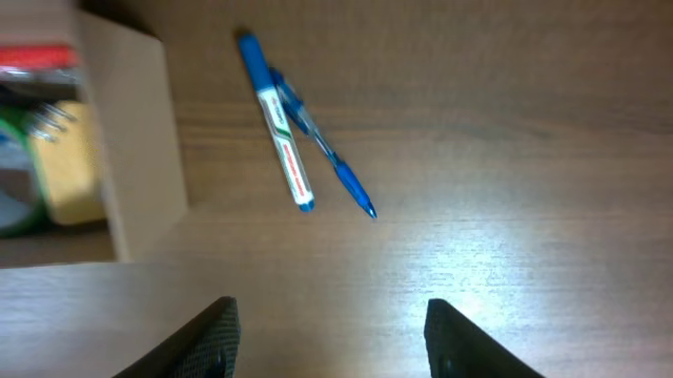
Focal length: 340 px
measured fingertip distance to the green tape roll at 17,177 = 31.7 centimeters.
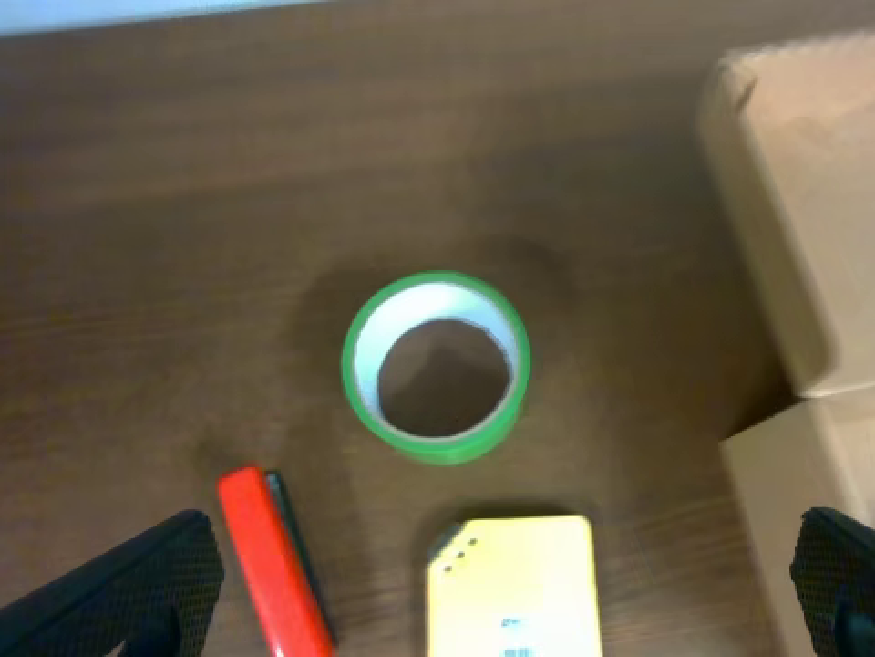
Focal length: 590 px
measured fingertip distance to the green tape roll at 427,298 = 22.3 centimeters.
